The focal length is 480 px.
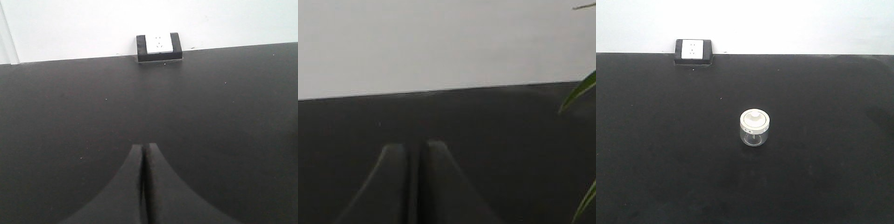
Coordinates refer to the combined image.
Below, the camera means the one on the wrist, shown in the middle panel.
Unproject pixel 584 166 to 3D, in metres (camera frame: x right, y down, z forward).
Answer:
(0.180, 0.070, 0.663)

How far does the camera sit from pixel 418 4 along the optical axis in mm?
819

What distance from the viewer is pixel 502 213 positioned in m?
0.566

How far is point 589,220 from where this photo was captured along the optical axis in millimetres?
560

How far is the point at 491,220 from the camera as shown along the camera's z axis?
8.6cm

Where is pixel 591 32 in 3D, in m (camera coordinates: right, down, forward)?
(0.271, -0.150, 0.916)

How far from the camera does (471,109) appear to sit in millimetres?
813

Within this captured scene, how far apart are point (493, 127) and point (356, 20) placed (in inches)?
11.64

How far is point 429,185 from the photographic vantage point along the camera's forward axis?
0.320 feet

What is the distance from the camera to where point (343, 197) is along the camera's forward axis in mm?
589

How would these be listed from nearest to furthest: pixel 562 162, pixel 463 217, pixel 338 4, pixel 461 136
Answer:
pixel 463 217 < pixel 562 162 < pixel 461 136 < pixel 338 4

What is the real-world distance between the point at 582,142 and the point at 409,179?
0.652m

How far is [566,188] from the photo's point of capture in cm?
61.5

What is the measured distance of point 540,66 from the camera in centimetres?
92.4

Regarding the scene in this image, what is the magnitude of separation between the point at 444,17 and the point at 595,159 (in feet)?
1.129

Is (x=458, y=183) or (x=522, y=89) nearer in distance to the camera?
(x=458, y=183)

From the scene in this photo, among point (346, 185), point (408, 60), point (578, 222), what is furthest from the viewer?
point (408, 60)

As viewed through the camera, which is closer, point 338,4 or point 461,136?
point 461,136

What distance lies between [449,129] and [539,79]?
0.882 ft

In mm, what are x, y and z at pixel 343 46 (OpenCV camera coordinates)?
(-180, -114, 828)

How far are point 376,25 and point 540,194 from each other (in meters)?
0.404

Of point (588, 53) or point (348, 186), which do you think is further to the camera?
point (588, 53)
